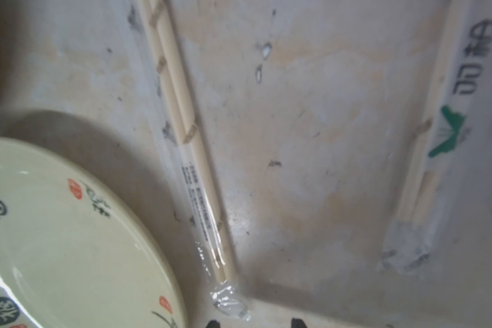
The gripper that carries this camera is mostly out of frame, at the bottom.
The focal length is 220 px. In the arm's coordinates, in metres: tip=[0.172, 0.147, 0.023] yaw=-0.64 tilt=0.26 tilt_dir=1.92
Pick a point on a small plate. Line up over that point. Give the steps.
Small plate: pixel (57, 275)
Going straight down, the gripper lands at: (263, 305)
Gap right in the picture ≈ -0.117 m
Gap up in the picture ≈ 0.000 m
Picture right, in the arm's axes = (cos(yaw), sin(yaw)) = (cos(-0.64), sin(-0.64)) = (0.802, -0.597)
Picture up, in the arm's axes = (-sin(yaw), cos(yaw)) = (0.597, 0.802)
Move = gap right * picture right + gap up * picture up = -0.117 * (0.802, -0.597) + 0.000 * (0.597, 0.802) = (-0.094, 0.070) m
Target = tip + move = (0.172, 0.147) + (-0.094, 0.070) = (0.078, 0.217) m
Length of the move = sqrt((-0.094)^2 + 0.070^2) = 0.117 m
Lined up to begin with (within 0.02 m)? 0.117 >= 0.02, so no
